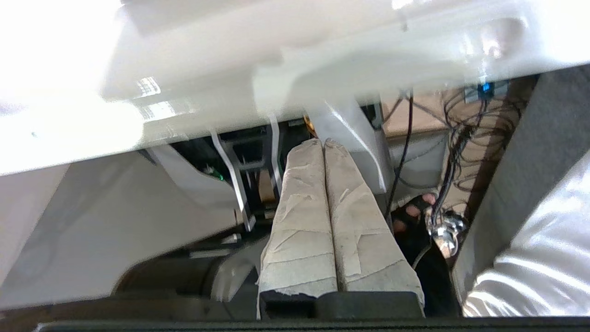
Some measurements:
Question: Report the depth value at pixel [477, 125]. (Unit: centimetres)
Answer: Pixel [477, 125] sits about 86.7 centimetres away.

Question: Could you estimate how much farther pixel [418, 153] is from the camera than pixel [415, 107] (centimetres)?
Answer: It's 12.9 centimetres farther away.

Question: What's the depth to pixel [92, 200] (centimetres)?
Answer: It's 83.5 centimetres away.

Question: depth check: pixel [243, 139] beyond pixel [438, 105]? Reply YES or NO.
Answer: NO

